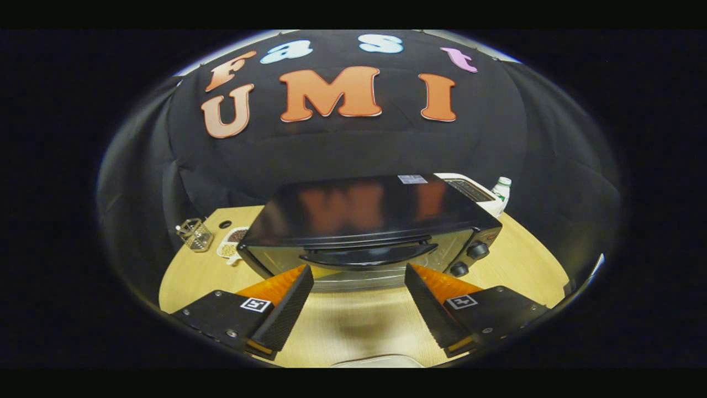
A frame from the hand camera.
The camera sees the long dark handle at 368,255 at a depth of 7.5 inches.
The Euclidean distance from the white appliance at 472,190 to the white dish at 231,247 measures 27.8 inches.
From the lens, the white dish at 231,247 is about 16.8 inches away.
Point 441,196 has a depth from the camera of 11.6 inches.
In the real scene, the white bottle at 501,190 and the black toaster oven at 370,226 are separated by 17.1 inches, point to point.
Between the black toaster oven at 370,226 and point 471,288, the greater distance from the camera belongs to the black toaster oven at 370,226.
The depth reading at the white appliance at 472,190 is 16.2 inches.
